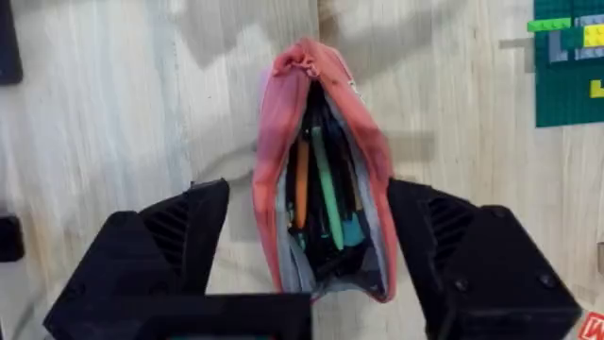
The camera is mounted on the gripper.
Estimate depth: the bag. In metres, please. 0.303
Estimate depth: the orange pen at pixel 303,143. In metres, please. 0.299
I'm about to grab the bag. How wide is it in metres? 0.107
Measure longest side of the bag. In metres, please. 0.213
